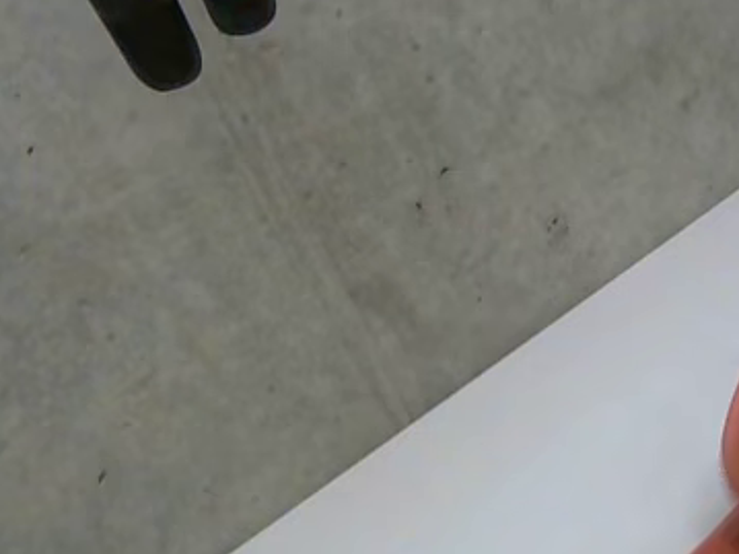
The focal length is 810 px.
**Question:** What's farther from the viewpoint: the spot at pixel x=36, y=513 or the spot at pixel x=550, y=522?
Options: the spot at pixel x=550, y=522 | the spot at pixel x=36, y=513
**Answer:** the spot at pixel x=36, y=513

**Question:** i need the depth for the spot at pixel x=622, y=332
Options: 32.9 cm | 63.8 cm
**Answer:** 63.8 cm

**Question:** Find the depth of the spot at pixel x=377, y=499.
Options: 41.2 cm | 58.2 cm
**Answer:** 58.2 cm

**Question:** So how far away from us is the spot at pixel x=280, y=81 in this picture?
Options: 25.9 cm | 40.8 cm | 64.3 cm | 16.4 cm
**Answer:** 64.3 cm

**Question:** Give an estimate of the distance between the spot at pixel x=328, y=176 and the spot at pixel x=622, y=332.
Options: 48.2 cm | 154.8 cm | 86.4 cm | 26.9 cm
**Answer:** 26.9 cm

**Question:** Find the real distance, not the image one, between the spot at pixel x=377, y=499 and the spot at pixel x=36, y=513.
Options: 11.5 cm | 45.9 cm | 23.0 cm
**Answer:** 23.0 cm

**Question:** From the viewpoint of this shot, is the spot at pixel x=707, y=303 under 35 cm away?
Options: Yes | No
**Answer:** No

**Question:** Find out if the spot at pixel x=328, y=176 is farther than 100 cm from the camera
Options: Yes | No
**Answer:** No

